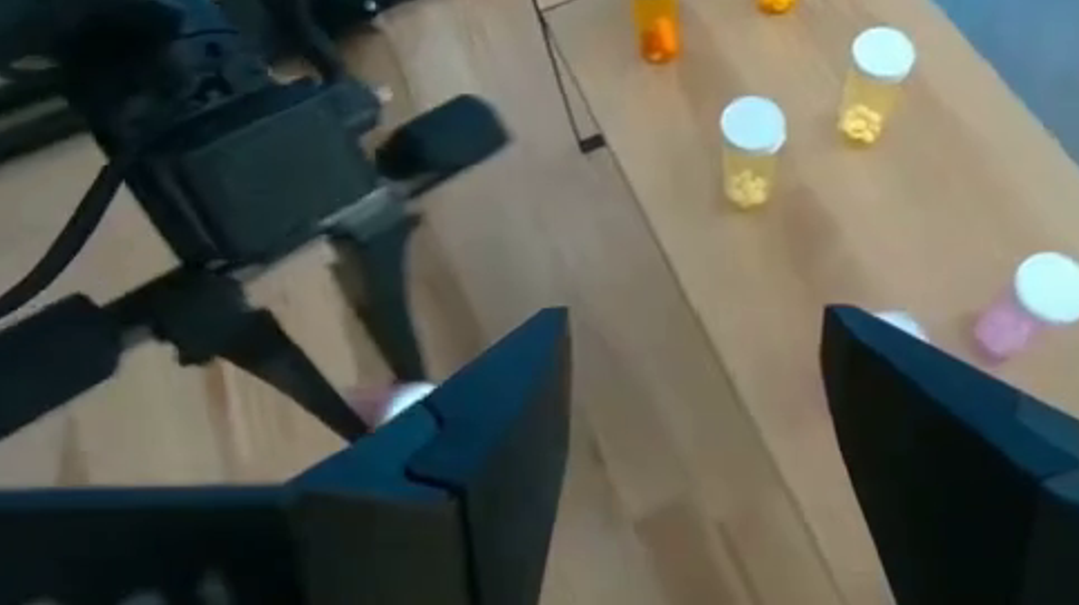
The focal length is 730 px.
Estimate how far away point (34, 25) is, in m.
0.17
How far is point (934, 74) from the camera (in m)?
0.37
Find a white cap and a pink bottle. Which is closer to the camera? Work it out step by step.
White cap: at (751, 119), depth ≈ 30.1 cm
Pink bottle: at (1051, 298), depth ≈ 25.5 cm
Compare the depths: 25.5 < 30.1
Closer: pink bottle
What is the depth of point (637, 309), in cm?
48.8
